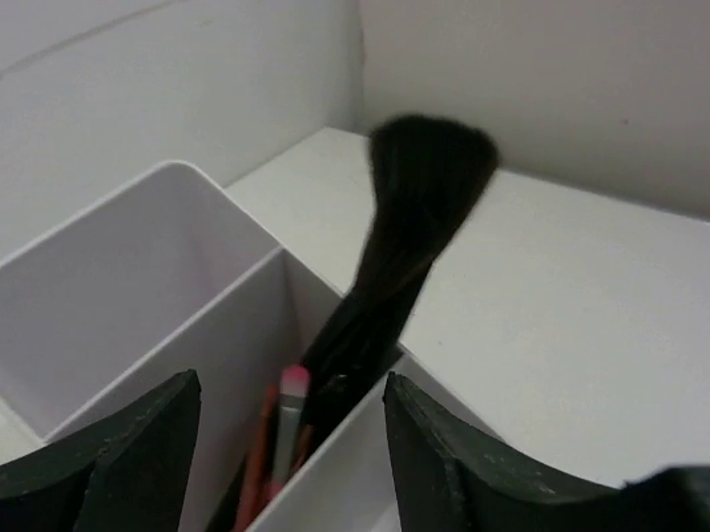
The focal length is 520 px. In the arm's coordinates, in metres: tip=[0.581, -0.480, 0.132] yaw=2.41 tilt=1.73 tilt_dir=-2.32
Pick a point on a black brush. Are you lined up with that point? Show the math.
Black brush: at (416, 200)
Where the gripper would land if lowered vertically: (297, 412)
Offset right in the image ≈ 0.042 m
Offset up in the image ≈ 0.036 m
Image right, in the arm's axes = (cos(yaw), sin(yaw)) = (cos(2.41), sin(2.41)) = (-0.744, 0.668)
Image up, in the arm's axes = (-sin(yaw), cos(yaw)) = (-0.668, -0.744)
Move = offset right · image right + offset up · image up = 0.042 · (-0.744, 0.668) + 0.036 · (-0.668, -0.744) = (-0.055, 0.001) m
Goal = tip + move = (0.581, -0.480) + (-0.055, 0.001) = (0.526, -0.479) m
Distance to move = √((-0.055)² + 0.001²) = 0.055 m
Lined up (within 0.02 m)? 0.055 ≥ 0.02, so no
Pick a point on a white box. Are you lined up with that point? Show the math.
White box: at (111, 306)
Where the gripper would land if lowered vertically: (297, 412)
Offset right in the image ≈ -0.066 m
Offset up in the image ≈ 0.044 m
Image right, in the arm's axes = (cos(yaw), sin(yaw)) = (cos(2.41), sin(2.41)) = (-0.744, 0.668)
Image up, in the arm's axes = (-sin(yaw), cos(yaw)) = (-0.668, -0.744)
Move = offset right · image right + offset up · image up = -0.066 · (-0.744, 0.668) + 0.044 · (-0.668, -0.744) = (0.020, -0.077) m
Goal = tip + move = (0.581, -0.480) + (0.020, -0.077) = (0.601, -0.557) m
Distance to move = √(0.020² + (-0.077)²) = 0.080 m
Lined up (within 0.02 m)? 0.080 ≥ 0.02, so no
